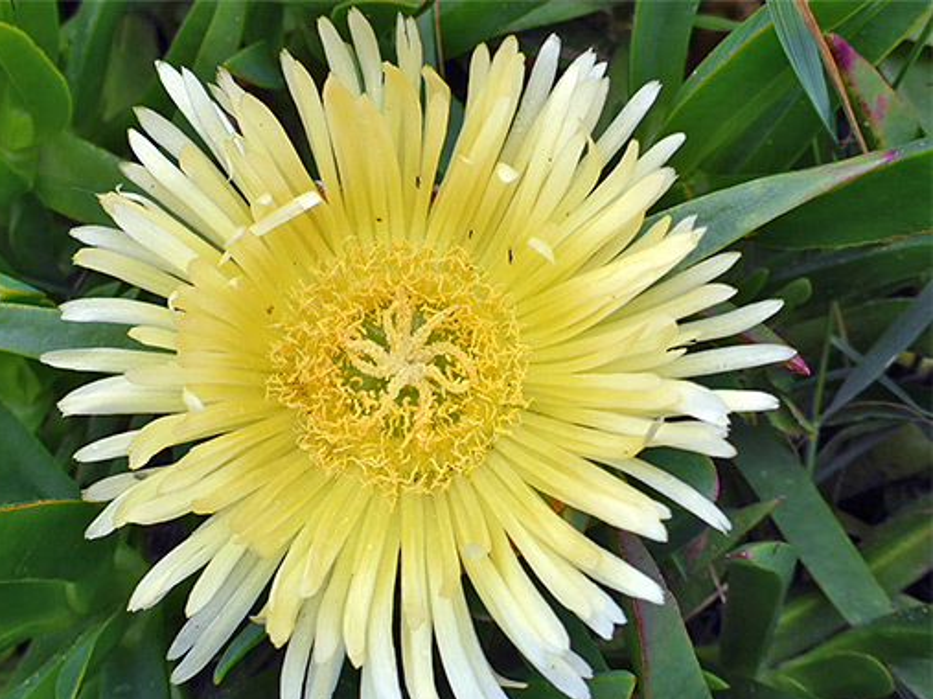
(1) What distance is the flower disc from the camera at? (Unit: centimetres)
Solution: It's 19.2 cm away.
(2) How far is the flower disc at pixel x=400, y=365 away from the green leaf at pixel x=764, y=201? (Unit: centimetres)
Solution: Best guess: 5.0 cm.
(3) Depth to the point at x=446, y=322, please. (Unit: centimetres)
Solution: 19.6 cm.
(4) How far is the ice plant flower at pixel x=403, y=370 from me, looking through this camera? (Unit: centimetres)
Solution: Maybe 19.2 cm.
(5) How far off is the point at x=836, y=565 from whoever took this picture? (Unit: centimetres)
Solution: The depth is 19.8 cm.
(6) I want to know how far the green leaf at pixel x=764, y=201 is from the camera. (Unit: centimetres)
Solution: Maybe 17.4 cm.
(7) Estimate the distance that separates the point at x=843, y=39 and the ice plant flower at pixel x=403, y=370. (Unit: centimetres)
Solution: About 7.0 cm apart.
